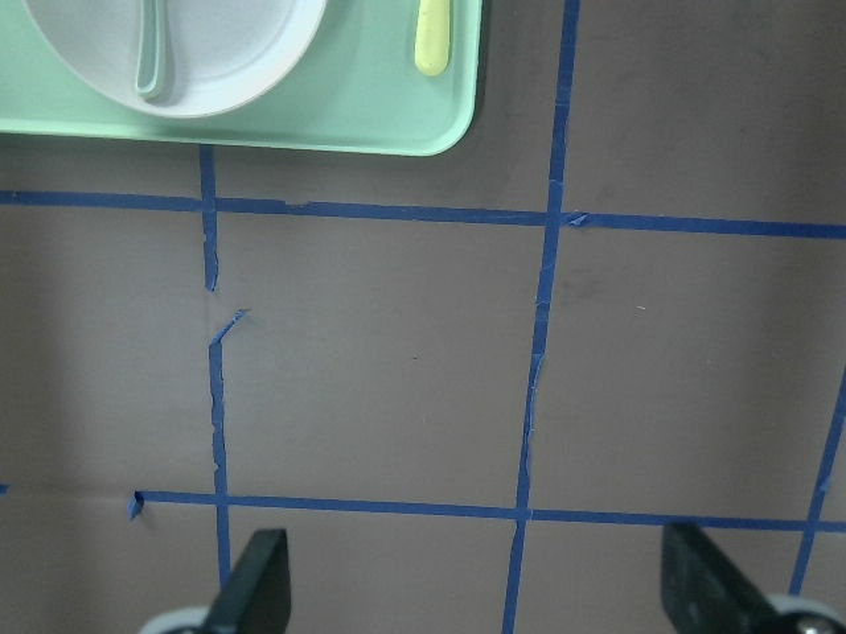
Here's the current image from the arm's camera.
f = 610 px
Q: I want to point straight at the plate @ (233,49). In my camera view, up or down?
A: up
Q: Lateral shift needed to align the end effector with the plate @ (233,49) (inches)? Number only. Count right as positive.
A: -5.6
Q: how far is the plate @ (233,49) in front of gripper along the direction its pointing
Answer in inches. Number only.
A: 10.4
